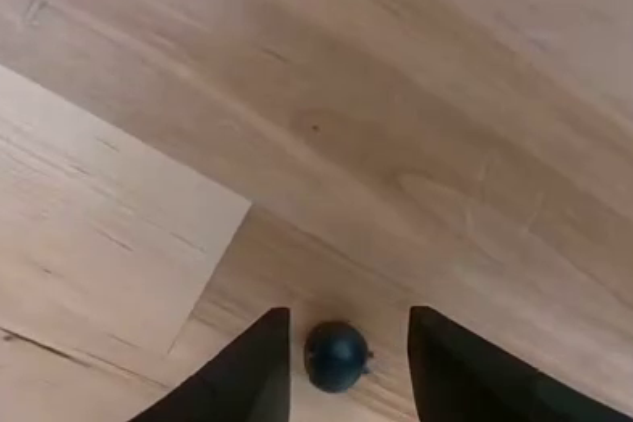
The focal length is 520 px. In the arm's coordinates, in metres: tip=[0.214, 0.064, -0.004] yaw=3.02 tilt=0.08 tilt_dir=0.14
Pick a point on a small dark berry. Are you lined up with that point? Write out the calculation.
Small dark berry: at (337, 358)
Going straight down, the gripper lands at: (356, 303)
Error right in the picture ~ -0.004 m
Error up in the picture ~ -0.010 m
Picture right, in the arm's axes = (cos(yaw), sin(yaw)) = (cos(3.02), sin(3.02)) = (-0.993, 0.121)
Picture up, in the arm's axes = (-sin(yaw), cos(yaw)) = (-0.121, -0.993)
Move = error right * picture right + error up * picture up = -0.004 * (-0.993, 0.121) + (-0.010) * (-0.121, -0.993) = (0.005, 0.009) m
Target = tip + move = (0.214, 0.064) + (0.005, 0.009) = (0.219, 0.073) m
Length of the move = sqrt(0.005**2 + 0.009**2) = 0.010 m
Lined up (within 0.02 m)? 0.010 < 0.02, so yes
